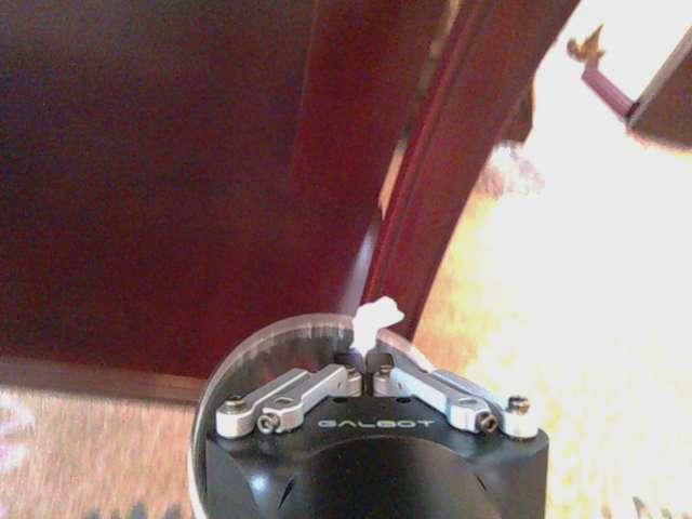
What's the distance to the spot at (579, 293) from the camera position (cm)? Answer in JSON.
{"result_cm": 92.5}
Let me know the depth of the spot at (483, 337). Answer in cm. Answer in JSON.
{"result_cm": 78.3}
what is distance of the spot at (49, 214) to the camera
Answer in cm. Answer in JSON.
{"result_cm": 65.0}
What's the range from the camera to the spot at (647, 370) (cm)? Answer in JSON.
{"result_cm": 81.2}
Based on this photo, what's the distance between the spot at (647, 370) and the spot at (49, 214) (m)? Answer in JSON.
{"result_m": 1.095}
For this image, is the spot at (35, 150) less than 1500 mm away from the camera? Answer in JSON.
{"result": true}
